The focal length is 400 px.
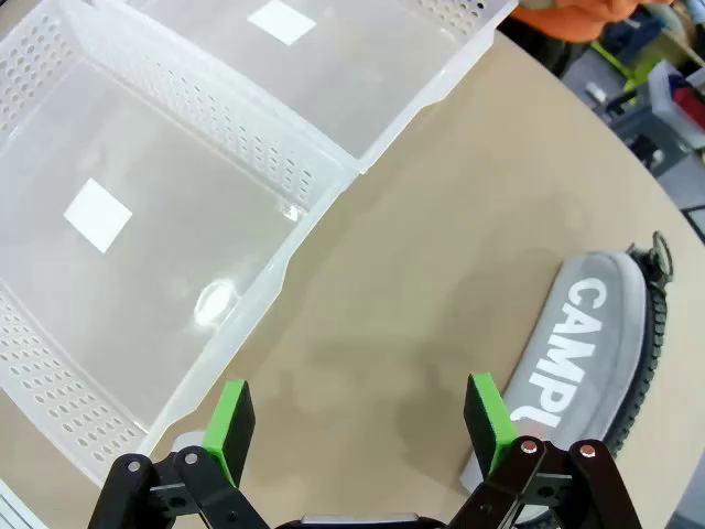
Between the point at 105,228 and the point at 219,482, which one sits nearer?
the point at 219,482

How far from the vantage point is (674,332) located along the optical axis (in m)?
0.305

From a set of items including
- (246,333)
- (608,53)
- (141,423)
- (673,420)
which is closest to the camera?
(246,333)

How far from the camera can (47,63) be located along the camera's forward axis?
0.732ft

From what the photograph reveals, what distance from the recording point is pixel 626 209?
31.1 centimetres

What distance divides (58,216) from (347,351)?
0.759 feet

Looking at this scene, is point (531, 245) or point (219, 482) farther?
point (531, 245)

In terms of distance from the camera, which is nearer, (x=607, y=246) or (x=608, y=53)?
(x=607, y=246)

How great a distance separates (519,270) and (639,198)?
0.172 metres

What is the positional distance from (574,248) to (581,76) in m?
1.768

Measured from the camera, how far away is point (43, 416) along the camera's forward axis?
16.2 centimetres

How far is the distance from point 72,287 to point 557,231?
0.368 m

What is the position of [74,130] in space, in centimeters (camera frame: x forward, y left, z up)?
(24.3, 22.0, 11.0)

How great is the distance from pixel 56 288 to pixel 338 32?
11.51 inches

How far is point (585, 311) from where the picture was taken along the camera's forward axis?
0.813 ft

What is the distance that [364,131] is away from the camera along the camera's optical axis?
0.902ft

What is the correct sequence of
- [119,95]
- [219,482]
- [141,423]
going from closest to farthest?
[219,482] → [141,423] → [119,95]

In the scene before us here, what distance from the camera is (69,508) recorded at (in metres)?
0.201

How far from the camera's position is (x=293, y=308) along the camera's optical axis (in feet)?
0.832

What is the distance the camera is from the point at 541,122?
1.013ft

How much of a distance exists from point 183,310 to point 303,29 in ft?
0.776

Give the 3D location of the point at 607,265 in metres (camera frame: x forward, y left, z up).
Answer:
(0.239, -0.173, 0.005)

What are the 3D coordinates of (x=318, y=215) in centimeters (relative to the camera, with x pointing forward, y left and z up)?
(19.5, 1.9, 2.8)
